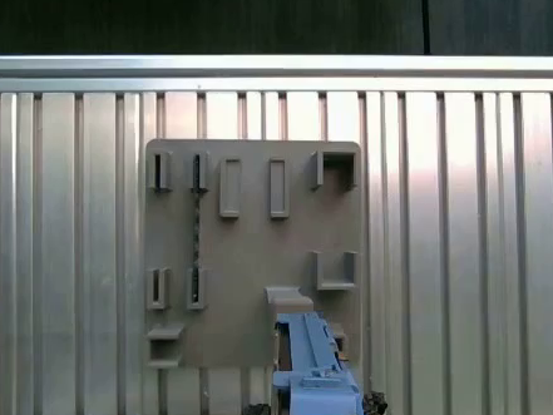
Tell me how far into the scene the spot at pixel (117, 396) sits, measured from the camera. [inches]

18.5 inches.

Given the spot at pixel (531, 99) and the spot at pixel (270, 8), return the one closer to the camera.

The spot at pixel (531, 99).

how far away is the spot at pixel (117, 396) from the spot at pixel (162, 148)
[inches]

9.5 inches.

At what distance from the camera does the spot at pixel (162, 148) appear? [inches]

18.7 inches.

How far does the spot at pixel (43, 69) lie from the point of view of this shot? [inches]

19.1 inches.

Could you tell me how far apart the spot at pixel (270, 8) and the spot at pixel (531, 99) really are? [inches]

38.0 inches.

Need depth of the spot at pixel (39, 159) from the camera. [inches]

19.0 inches.

Tell me if the spot at pixel (162, 157) is beyond 10 inches from the camera.

Yes.

